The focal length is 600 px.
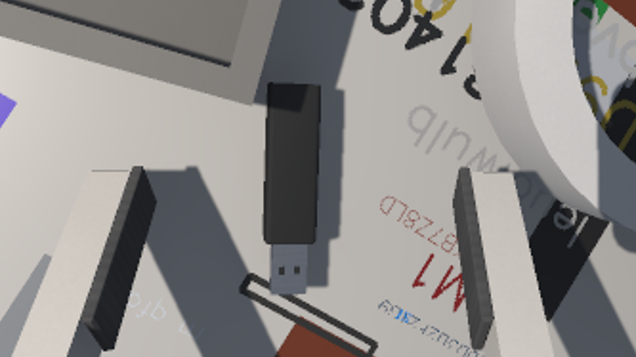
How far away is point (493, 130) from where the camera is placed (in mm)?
149

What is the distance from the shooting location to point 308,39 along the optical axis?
5.50 inches

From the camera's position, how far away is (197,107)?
5.46 inches

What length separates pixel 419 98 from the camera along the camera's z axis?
0.145 metres

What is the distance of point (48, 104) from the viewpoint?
0.134 metres

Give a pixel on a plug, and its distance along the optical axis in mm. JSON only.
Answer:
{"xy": [291, 182], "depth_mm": 133}
